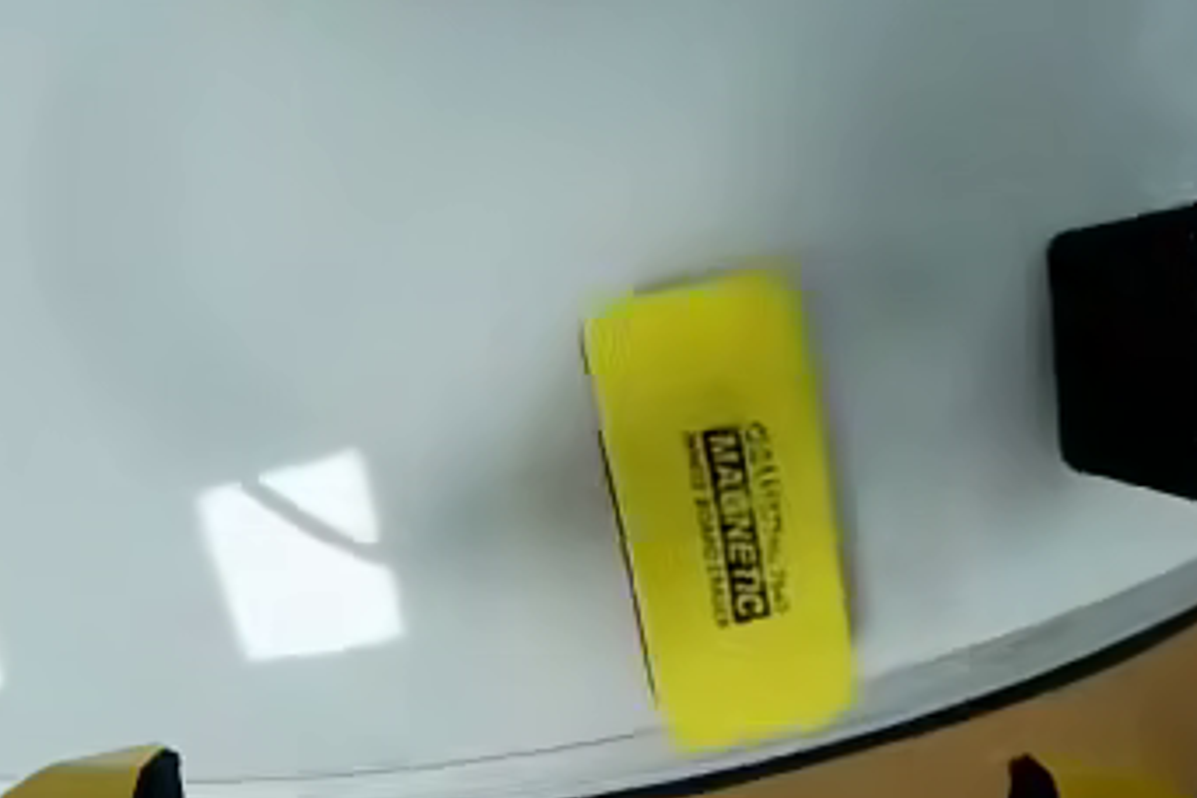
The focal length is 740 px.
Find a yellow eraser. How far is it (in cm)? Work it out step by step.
Position in the image: (705, 393)
Edge pixels: (624, 532), (830, 491)
Apparent size = √((830 - 624)² + (532 - 491)²) = 210 px
Physical size ≈ 4.8 cm
Distance from the camera = focal length × physical size / apparent size = 740 × 4.8 / 210 = 16.9 cm
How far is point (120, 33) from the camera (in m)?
0.169
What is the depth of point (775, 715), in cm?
16.7
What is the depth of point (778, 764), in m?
0.201
